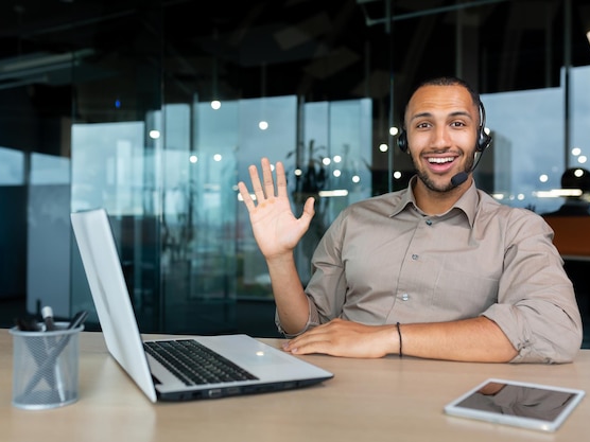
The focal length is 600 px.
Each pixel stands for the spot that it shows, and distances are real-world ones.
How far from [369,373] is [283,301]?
52 centimetres

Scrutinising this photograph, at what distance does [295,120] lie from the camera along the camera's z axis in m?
4.95

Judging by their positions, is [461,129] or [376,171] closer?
[461,129]

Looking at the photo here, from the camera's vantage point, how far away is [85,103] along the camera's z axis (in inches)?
204

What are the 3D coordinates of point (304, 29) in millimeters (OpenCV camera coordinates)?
(76, -1618, 5058)

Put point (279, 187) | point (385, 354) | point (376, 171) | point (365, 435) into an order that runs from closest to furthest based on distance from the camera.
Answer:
point (365, 435) < point (385, 354) < point (279, 187) < point (376, 171)

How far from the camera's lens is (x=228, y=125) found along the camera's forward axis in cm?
498

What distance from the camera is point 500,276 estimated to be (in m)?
1.59

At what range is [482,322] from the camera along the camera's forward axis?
4.32ft

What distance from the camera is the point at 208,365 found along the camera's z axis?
3.68 ft

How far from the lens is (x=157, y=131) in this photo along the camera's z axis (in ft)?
16.1

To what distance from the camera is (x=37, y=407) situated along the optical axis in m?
0.92

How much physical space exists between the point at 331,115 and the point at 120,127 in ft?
5.71

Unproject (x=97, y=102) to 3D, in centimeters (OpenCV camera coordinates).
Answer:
(-169, -101, 513)

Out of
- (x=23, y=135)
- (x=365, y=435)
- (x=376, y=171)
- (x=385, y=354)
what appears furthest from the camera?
(x=23, y=135)

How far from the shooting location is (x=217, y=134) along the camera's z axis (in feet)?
16.3

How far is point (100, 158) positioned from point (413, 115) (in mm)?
3907

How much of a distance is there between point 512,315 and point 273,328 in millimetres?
3620

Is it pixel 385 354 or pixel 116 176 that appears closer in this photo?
pixel 385 354

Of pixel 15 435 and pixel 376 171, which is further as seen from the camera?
pixel 376 171

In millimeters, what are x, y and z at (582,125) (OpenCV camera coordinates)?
(2011, -669, 4196)

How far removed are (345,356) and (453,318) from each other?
468mm

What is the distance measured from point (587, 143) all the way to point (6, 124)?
17.8ft
